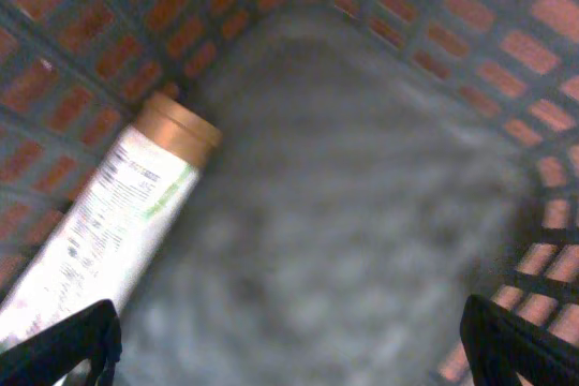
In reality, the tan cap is 2.7 cm wide.
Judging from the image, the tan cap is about 4.8 cm long.
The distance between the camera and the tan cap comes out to 21.1 cm.
